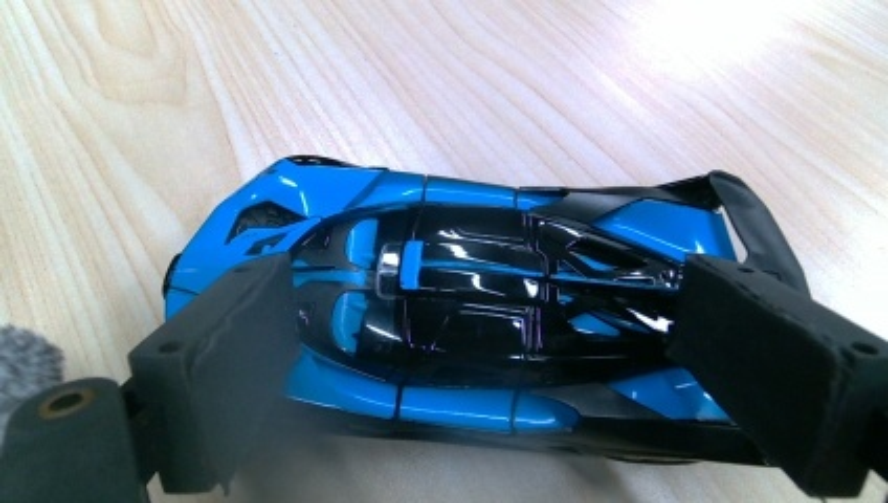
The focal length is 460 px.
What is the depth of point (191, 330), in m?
0.063
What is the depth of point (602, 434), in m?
0.091
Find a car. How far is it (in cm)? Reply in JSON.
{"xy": [484, 292], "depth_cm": 9.4}
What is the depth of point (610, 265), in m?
0.103
